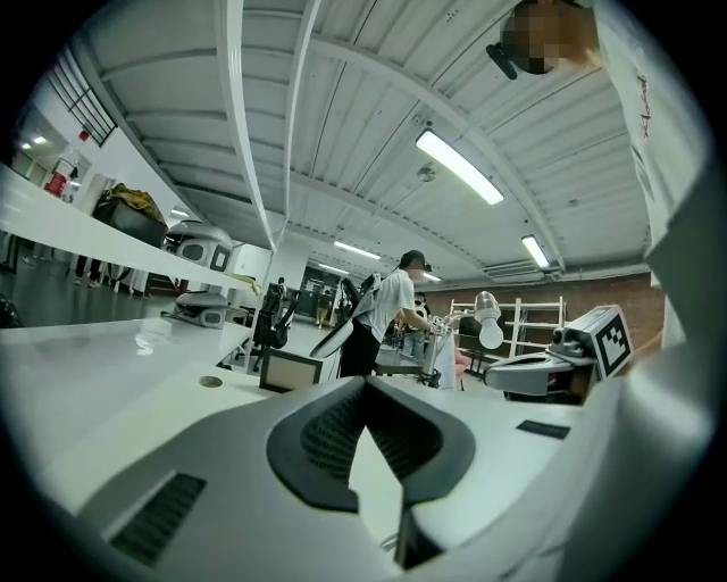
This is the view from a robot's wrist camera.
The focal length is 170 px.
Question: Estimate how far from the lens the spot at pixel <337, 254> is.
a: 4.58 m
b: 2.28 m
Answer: a

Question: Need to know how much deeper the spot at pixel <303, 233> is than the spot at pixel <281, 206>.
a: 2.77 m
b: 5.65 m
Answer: a

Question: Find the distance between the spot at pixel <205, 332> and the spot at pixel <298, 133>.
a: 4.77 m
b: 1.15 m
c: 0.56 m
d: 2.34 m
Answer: d

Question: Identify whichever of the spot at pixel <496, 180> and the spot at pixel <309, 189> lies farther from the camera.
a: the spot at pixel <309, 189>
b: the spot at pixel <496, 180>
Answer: a

